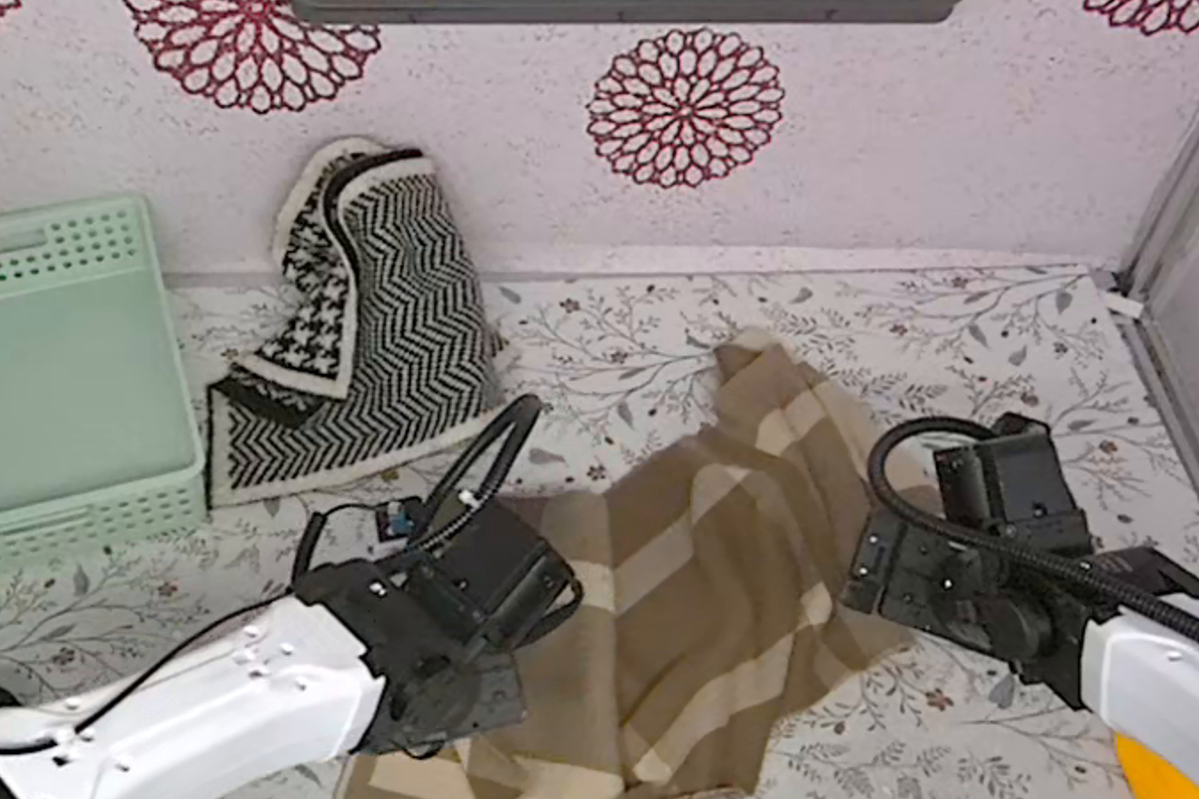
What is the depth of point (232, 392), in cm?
113.7
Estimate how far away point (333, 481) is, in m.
1.085
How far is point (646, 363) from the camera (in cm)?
118.0
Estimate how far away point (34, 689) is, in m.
0.977
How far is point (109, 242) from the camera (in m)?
1.226
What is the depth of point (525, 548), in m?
0.683
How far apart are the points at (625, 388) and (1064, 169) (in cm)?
44.6
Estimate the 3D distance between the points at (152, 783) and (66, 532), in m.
0.548
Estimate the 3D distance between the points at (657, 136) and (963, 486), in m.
0.541
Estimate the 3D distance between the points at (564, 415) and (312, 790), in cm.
39.2
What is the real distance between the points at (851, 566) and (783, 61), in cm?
47.5
